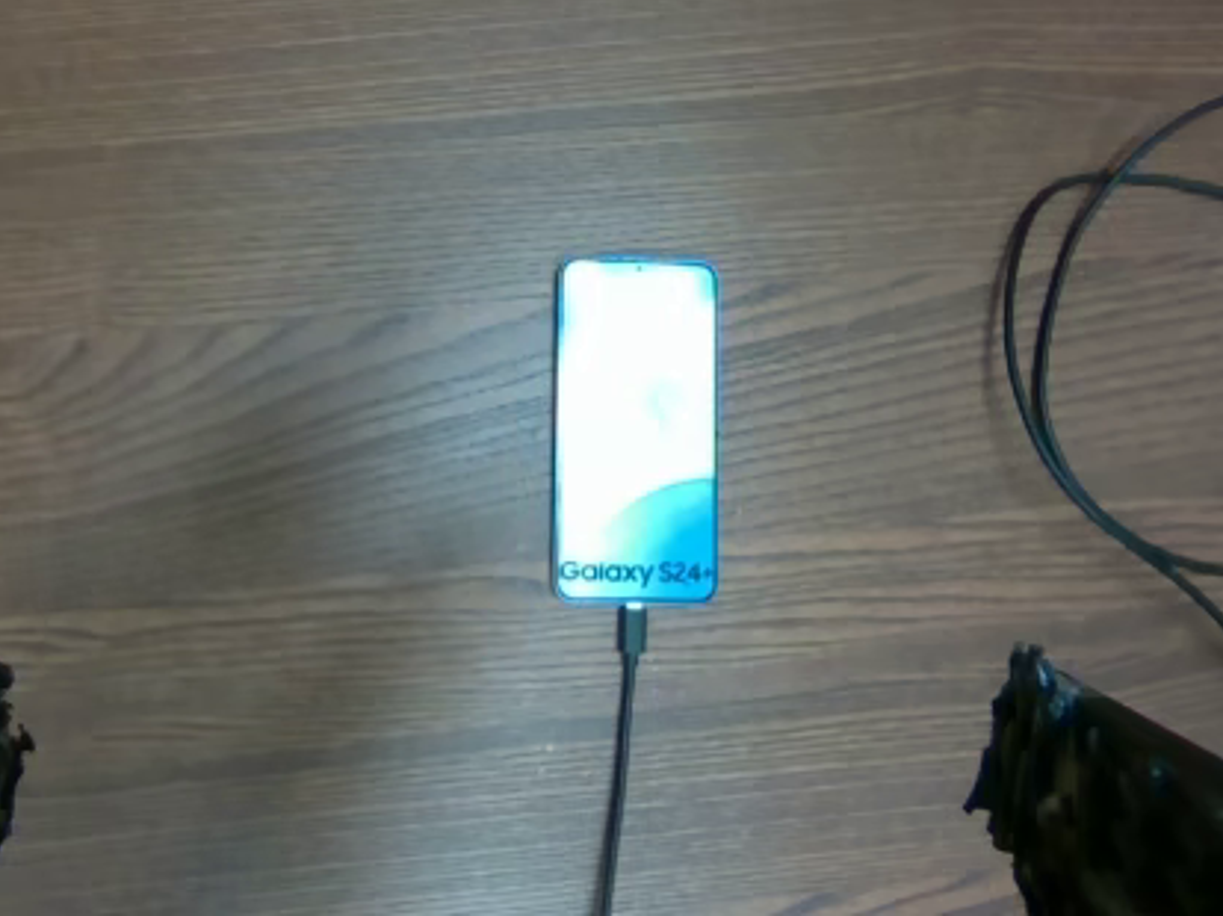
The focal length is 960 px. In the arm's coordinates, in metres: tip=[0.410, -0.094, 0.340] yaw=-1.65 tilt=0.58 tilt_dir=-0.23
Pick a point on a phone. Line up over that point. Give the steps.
Phone: at (636, 305)
Going straight down, the gripper lands at: (394, 550)
Gap right in the image ≈ 0.110 m
Gap up in the image ≈ 0.114 m
Image right, in the arm's axes = (cos(yaw), sin(yaw)) = (cos(-1.65), sin(-1.65)) = (-0.079, -0.997)
Image up, in the arm's axes = (-sin(yaw), cos(yaw)) = (0.997, -0.079)
Move = gap right × image right + gap up × image up = 0.110 × (-0.079, -0.997) + 0.114 × (0.997, -0.079) = (0.105, -0.119) m
Goal = tip + move = (0.410, -0.094) + (0.105, -0.119) = (0.515, -0.213) m
Length of the move = √(0.105² + (-0.119)²) = 0.159 m
Lined up before moving (within 0.02 m)? 0.159 ≥ 0.02, so no
